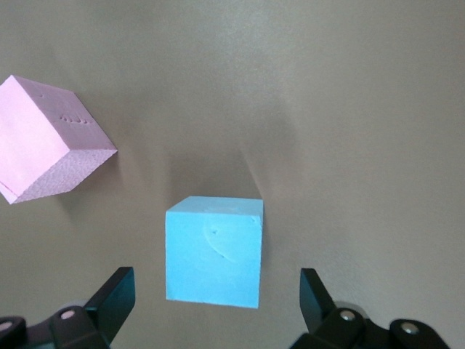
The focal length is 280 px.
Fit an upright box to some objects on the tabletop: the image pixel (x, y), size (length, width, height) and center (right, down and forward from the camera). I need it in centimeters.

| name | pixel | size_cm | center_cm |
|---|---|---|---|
| blue foam cube | [213, 244] | [6.0, 6.0, 6.0] | [-0.9, 4.9, 20.5] |

